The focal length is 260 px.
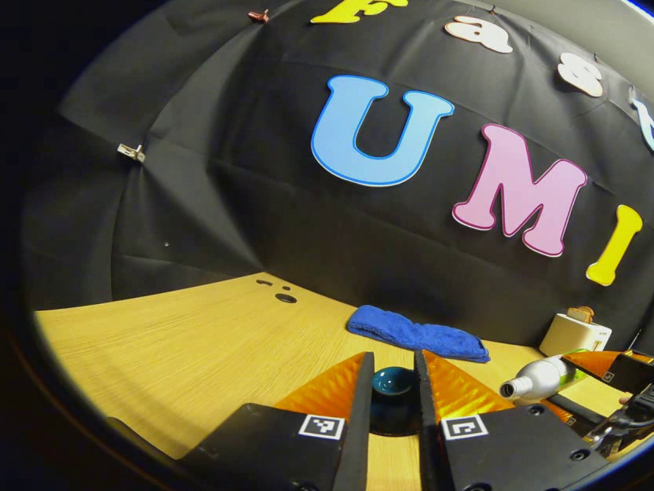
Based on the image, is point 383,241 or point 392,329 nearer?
point 392,329

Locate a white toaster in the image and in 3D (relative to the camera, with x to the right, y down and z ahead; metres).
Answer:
[575,333], at (0.683, 0.312, 0.420)

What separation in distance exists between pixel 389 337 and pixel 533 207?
0.546 metres

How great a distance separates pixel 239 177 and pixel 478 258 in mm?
734

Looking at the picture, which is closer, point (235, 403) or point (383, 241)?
point (235, 403)

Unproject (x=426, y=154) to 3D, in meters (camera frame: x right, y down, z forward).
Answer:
(0.244, -0.270, 0.580)

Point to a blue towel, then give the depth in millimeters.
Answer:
(417,333), 567 millimeters

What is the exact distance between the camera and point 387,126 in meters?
0.593

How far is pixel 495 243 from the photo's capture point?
563mm

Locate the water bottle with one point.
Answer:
[538, 379]

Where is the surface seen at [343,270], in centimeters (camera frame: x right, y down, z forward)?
(4.4, 7.9, 70.3)

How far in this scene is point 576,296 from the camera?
497 mm

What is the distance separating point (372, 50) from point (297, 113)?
0.338 meters

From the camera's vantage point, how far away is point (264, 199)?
0.718m

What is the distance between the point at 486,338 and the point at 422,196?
52.8cm

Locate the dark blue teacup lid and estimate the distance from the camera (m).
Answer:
(394,384), 0.114 m

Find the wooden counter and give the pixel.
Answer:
(192, 343)

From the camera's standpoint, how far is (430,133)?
565 mm

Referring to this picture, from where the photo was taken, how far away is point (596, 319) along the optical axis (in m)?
0.469

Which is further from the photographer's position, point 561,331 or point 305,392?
point 561,331

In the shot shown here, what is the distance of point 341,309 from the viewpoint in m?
0.682

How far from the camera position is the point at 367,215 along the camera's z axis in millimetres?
651
